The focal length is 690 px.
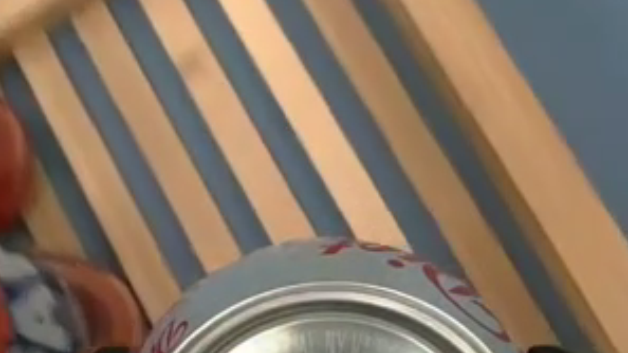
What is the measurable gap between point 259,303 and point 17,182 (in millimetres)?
204

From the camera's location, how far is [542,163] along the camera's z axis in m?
0.225

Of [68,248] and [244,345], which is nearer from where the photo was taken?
[244,345]

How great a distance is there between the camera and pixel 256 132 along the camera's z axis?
0.263m

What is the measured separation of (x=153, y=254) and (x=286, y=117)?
73 millimetres

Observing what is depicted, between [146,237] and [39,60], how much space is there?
0.088 meters

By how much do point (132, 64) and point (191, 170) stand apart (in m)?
0.050

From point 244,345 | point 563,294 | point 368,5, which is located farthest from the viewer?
point 368,5

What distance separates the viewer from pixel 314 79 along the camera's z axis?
0.875 ft

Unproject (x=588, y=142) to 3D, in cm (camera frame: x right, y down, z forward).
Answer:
(9.6, -1.1, 25.1)

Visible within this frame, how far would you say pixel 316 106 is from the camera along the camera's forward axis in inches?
10.28

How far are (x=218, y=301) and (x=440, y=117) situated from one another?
0.180m

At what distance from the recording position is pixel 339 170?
0.255 m

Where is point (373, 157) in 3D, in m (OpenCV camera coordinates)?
(0.021, -0.006, 0.257)

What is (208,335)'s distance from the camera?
8.5 centimetres

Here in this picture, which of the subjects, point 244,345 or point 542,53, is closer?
point 244,345

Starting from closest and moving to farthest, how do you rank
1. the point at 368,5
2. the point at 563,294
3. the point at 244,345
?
the point at 244,345 < the point at 563,294 < the point at 368,5

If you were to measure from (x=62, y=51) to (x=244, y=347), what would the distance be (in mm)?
229

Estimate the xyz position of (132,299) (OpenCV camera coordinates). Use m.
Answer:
(-0.067, 0.045, 0.243)

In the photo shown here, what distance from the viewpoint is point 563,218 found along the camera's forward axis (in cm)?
21.9

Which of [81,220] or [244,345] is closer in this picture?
[244,345]

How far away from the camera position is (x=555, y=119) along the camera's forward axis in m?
0.255

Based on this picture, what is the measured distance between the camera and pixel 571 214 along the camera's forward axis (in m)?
0.219
